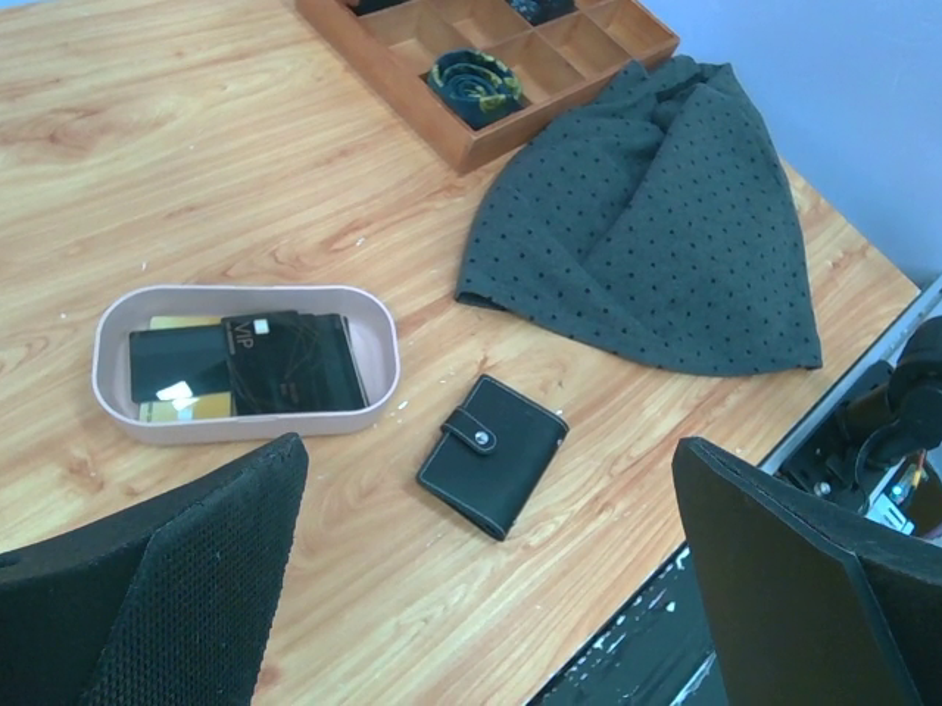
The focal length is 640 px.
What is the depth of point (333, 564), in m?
0.413
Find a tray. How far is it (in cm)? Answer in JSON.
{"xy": [192, 300], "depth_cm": 43.7}
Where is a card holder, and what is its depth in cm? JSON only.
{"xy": [504, 434], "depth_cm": 46.6}
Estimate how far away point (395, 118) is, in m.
0.615
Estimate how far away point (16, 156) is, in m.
0.483
